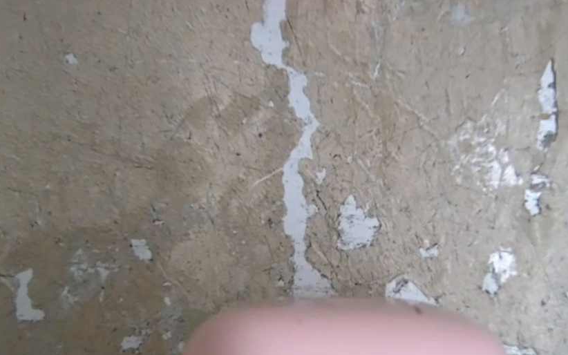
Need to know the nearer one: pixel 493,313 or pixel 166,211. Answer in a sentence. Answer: Pretty sure it's pixel 493,313.
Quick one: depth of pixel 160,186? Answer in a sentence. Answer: Pixel 160,186 sits about 6.2 inches away.
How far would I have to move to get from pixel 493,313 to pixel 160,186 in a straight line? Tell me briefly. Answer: ~4.4 inches
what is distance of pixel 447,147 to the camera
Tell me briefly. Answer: 5.7 inches or so.
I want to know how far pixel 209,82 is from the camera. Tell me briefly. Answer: Maybe 6.4 inches.
